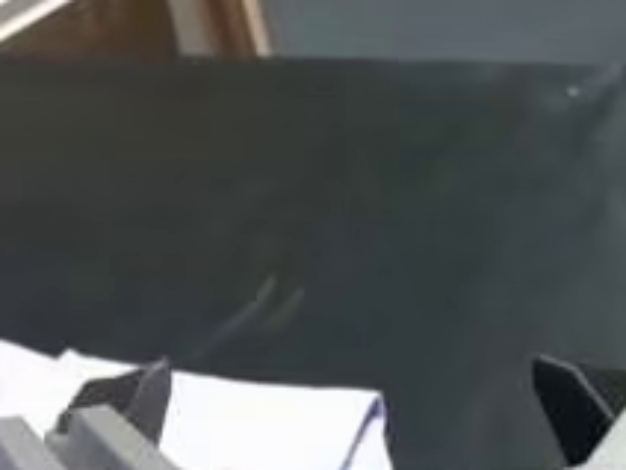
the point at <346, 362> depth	38.7 centimeters
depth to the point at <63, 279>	47.7 centimeters
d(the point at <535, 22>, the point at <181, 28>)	159.6 centimeters
